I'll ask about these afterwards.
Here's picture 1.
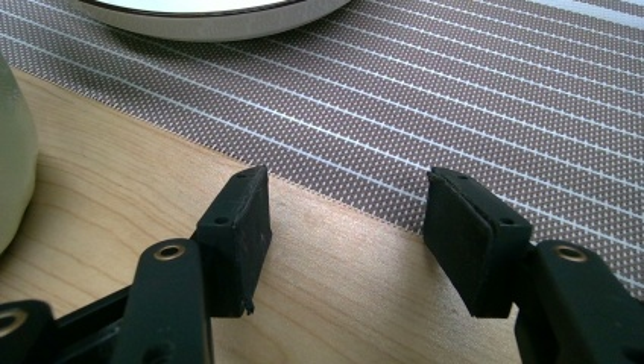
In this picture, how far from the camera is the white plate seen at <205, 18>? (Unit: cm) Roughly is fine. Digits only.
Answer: 11
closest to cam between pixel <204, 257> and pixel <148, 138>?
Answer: pixel <204, 257>
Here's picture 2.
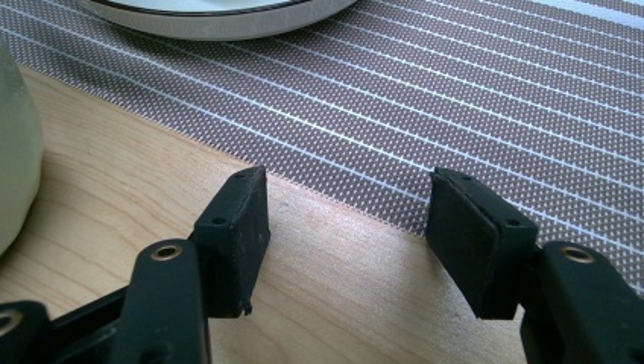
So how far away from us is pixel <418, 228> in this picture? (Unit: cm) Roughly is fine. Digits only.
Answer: 11
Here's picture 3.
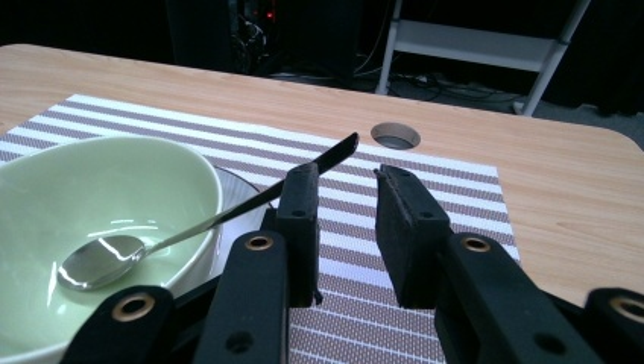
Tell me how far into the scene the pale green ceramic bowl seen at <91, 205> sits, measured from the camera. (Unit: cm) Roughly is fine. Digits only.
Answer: 19
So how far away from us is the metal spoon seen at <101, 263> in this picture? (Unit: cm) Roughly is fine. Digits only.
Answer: 17
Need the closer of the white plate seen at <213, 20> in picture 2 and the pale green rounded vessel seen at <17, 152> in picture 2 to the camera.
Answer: pale green rounded vessel
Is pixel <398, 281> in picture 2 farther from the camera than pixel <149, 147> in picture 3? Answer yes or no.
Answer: no
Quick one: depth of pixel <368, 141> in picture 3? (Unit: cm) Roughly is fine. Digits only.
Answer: 32
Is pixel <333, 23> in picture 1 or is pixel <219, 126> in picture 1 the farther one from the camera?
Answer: pixel <333, 23> in picture 1
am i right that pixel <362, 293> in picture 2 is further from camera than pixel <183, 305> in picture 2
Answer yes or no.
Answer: yes
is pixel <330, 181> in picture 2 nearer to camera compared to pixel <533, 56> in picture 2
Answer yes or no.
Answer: yes
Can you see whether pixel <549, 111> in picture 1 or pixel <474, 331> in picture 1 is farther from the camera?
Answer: pixel <549, 111> in picture 1
